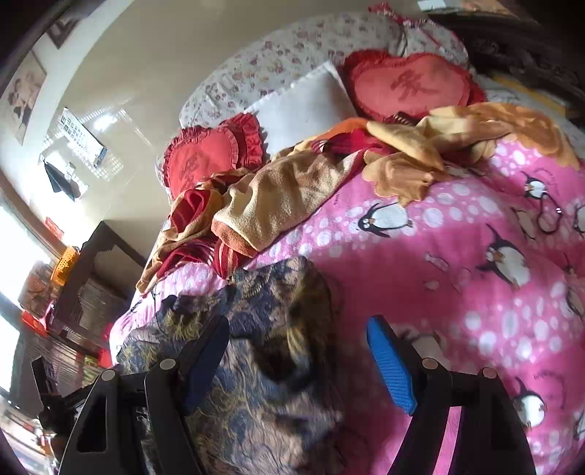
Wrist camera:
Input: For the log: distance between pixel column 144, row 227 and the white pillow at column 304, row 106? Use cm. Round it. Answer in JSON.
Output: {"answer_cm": 142}
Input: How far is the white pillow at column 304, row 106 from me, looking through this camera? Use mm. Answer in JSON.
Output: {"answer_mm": 500}
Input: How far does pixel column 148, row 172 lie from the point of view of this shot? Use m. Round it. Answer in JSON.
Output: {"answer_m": 1.07}
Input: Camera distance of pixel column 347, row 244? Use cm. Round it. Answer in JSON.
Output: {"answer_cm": 21}
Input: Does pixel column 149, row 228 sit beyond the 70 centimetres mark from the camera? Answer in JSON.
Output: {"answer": true}
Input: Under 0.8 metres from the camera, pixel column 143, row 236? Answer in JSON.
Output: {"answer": false}
